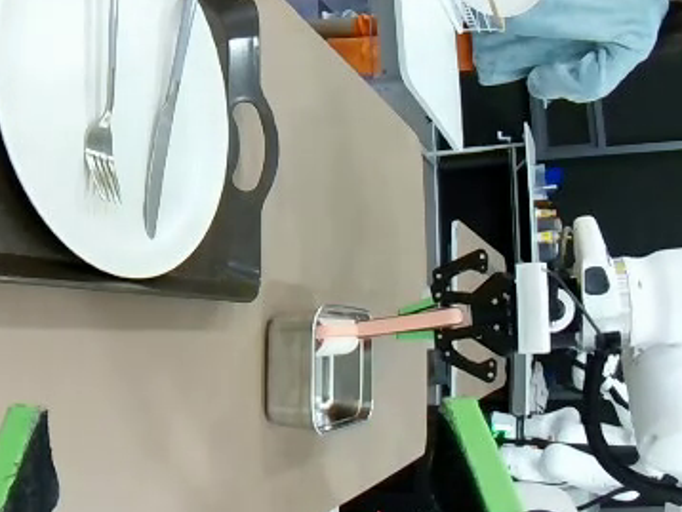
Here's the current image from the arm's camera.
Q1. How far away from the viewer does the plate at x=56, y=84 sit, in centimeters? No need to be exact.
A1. 38 cm.

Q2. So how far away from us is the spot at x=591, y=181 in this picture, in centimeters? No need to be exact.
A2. 471 cm.

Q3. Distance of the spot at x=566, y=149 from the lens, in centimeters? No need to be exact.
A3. 481 cm.

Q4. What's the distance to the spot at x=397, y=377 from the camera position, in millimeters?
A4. 1085 mm.

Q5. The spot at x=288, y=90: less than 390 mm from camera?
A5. No.

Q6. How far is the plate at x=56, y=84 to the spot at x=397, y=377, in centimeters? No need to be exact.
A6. 80 cm.

